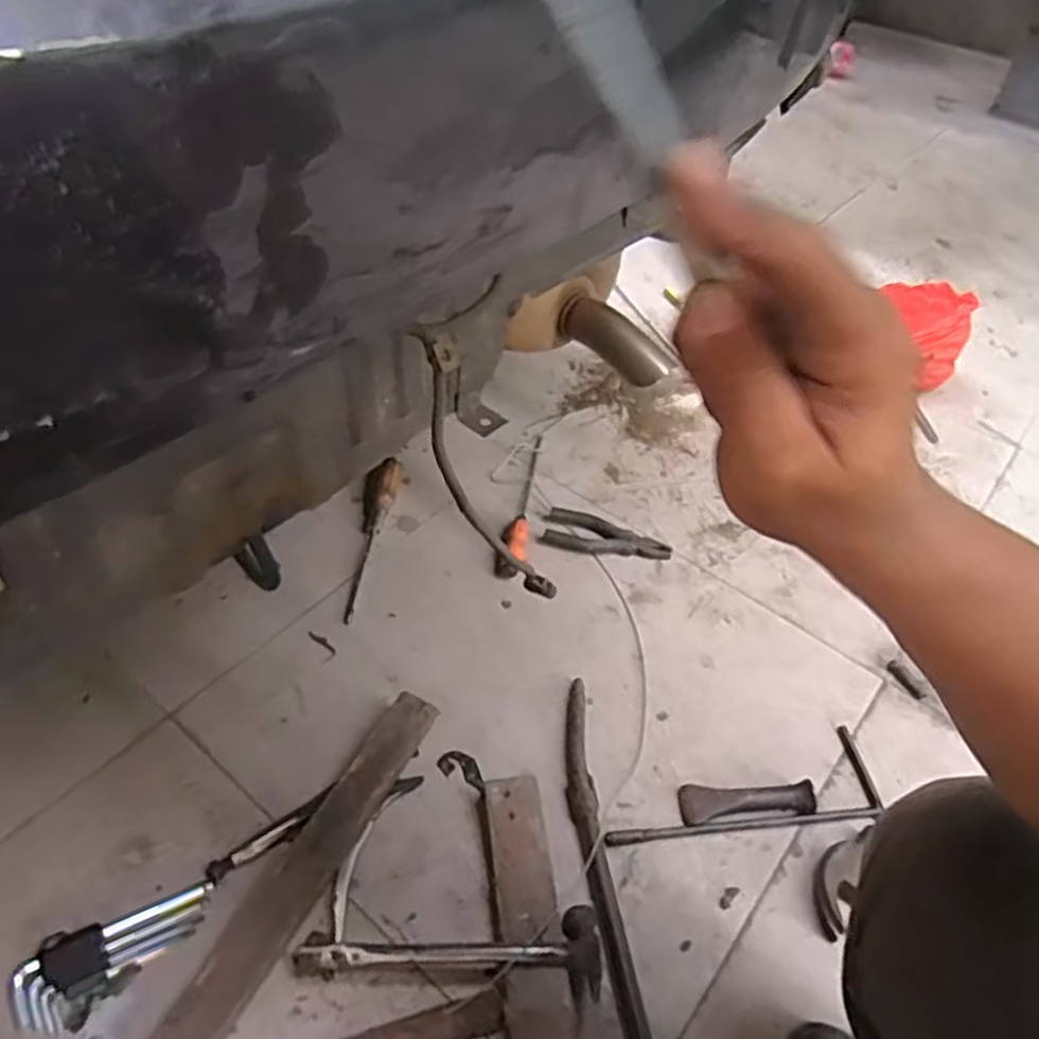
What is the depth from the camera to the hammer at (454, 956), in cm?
68.8
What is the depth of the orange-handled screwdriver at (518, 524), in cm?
111.7
